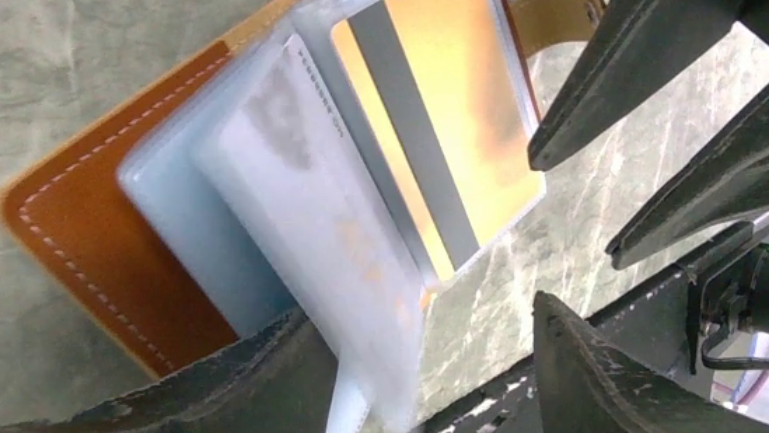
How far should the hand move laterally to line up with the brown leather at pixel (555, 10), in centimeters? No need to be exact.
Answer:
right by 4 centimeters
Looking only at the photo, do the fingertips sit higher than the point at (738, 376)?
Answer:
yes
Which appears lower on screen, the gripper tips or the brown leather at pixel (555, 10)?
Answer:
the gripper tips
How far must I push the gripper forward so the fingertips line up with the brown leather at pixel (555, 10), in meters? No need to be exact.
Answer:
0.11 meters
